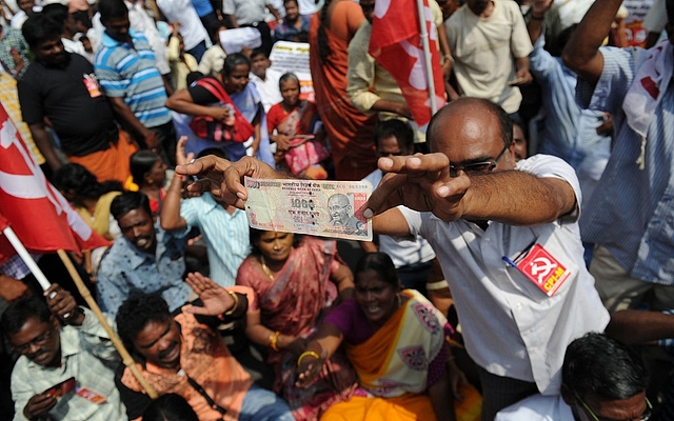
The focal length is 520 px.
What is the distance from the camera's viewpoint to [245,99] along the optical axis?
4.20 m

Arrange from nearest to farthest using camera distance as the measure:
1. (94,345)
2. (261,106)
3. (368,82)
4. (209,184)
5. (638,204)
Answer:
(209,184) < (638,204) < (94,345) < (368,82) < (261,106)

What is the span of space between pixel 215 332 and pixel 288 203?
1.70 meters

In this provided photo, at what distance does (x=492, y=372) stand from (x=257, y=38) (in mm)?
4907

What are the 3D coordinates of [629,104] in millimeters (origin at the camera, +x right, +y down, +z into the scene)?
(1169, -423, 2064)

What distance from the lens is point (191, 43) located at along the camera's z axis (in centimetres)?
650

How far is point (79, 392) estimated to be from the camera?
2480mm

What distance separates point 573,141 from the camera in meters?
3.86

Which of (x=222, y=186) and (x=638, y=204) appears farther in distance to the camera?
(x=638, y=204)

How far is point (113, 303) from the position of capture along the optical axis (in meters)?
3.02

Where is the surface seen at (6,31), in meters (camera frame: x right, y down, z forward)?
(-3.76, -2.04, 5.88)

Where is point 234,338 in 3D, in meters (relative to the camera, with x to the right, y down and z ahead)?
(-0.68, 0.85, 3.42)

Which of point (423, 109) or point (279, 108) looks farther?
point (279, 108)

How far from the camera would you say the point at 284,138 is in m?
4.48

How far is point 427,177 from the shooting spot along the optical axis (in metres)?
1.05

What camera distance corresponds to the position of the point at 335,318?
2.53m

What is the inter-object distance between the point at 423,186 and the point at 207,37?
6598mm

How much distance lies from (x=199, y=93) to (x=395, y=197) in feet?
10.2

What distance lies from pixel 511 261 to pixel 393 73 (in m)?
1.82

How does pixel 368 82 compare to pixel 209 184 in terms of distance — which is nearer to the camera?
pixel 209 184

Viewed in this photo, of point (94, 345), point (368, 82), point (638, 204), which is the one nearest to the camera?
point (638, 204)

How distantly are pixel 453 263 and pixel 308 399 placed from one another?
1.37m

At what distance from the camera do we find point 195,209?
10.3 ft
